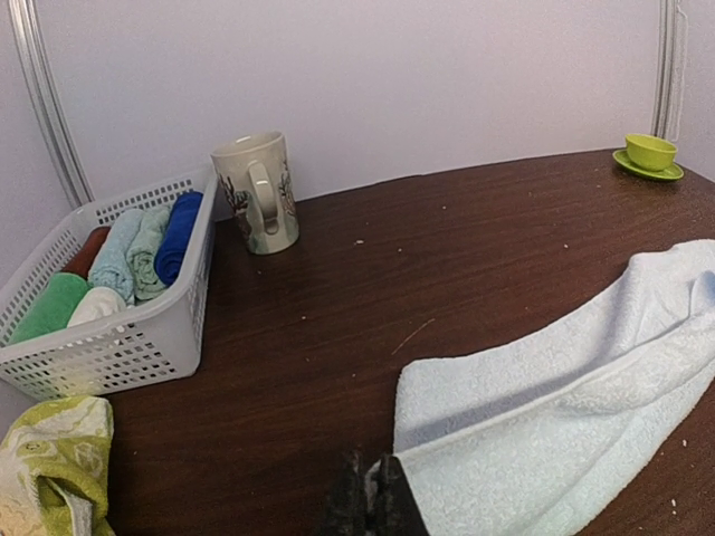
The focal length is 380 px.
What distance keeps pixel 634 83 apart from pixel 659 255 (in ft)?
1.793

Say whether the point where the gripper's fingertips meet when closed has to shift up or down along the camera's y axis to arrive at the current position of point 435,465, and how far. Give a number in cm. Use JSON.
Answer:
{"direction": "down", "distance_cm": 6.3}

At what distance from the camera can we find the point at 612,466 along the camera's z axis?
18.6 centimetres

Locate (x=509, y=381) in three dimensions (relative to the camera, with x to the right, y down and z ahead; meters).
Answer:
(0.106, 0.077, 0.261)

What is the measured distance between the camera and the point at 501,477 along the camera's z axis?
19.8cm

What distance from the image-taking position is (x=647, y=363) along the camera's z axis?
0.780ft

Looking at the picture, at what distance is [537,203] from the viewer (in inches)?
19.56

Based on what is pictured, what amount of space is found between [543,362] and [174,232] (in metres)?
0.396

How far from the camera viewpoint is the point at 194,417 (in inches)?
10.67

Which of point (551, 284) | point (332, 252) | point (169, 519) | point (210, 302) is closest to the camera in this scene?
point (169, 519)

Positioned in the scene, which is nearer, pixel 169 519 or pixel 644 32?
pixel 169 519

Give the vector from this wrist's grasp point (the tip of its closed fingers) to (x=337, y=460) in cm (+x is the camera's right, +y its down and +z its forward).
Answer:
(-2.1, 7.0, 14.0)

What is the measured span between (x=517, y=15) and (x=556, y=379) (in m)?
0.587

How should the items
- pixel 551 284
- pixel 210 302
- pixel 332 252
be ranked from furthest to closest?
pixel 332 252, pixel 210 302, pixel 551 284

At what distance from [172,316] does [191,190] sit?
30.5cm

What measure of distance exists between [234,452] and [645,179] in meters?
0.750

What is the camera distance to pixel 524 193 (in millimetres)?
529

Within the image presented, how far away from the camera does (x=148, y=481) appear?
0.726ft

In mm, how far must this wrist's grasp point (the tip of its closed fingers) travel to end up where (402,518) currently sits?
31

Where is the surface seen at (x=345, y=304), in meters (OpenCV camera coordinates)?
(-0.022, 0.025, 0.367)

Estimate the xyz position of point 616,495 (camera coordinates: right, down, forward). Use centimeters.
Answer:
(15.7, 13.7, 17.5)

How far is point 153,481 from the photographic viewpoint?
221 mm

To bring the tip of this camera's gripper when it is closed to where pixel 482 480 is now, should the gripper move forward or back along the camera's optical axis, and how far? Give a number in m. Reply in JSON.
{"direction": "forward", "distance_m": 0.106}

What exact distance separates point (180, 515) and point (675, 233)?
0.631 meters

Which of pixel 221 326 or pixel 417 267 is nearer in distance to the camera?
pixel 221 326

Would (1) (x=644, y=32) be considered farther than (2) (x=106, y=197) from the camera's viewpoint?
Yes

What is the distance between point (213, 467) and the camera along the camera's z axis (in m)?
0.233
